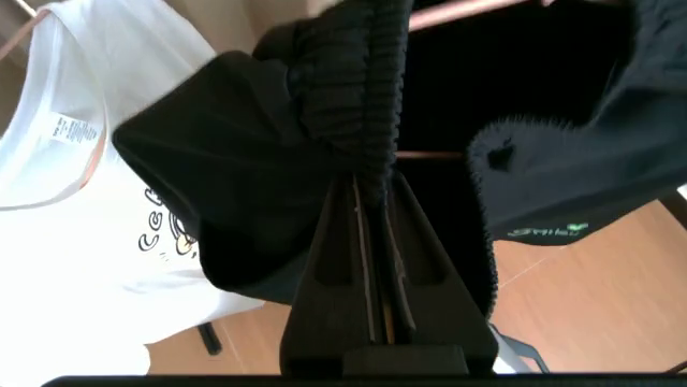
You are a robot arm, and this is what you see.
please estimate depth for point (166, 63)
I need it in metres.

About 0.465 m.

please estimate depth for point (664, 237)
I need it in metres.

About 1.328 m.

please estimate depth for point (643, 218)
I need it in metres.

About 1.350 m.

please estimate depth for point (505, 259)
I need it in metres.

About 1.334 m.

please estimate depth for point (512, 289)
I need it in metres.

About 1.306 m.

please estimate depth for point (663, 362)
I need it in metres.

About 1.178 m.

